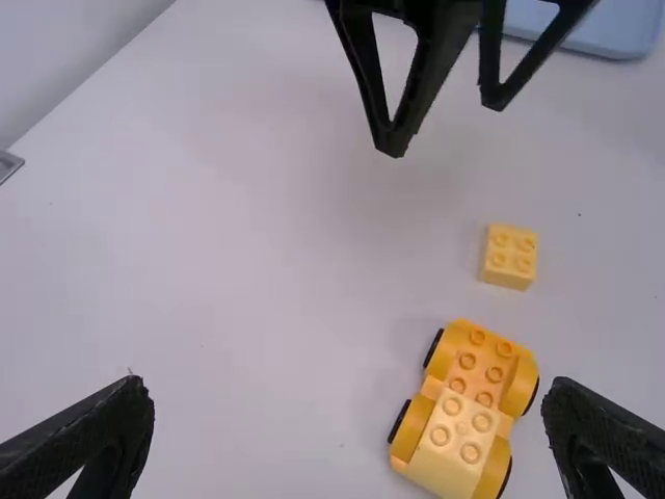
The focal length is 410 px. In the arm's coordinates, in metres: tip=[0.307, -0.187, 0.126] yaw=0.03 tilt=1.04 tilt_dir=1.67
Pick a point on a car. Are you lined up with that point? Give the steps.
Car: pixel (466, 411)
Spot straight below the gripper: (375, 468)
Error right in the image ≈ 0.049 m
Error up in the image ≈ 0.023 m
Image right, in the arm's axes = (cos(yaw), sin(yaw)) = (cos(0.03), sin(0.03)) = (1.000, 0.030)
Image up, in the arm's axes = (-sin(yaw), cos(yaw)) = (-0.030, 1.000)
Move = error right × image right + error up × image up = 0.049 × (1.000, 0.030) + 0.023 × (-0.030, 1.000) = (0.048, 0.024) m
New position = tip + move = (0.307, -0.187) + (0.048, 0.024) = (0.355, -0.163) m
Distance to move = √(0.048² + 0.024²) = 0.054 m
Lined up (within 0.02 m)? 0.054 ≥ 0.02, so no
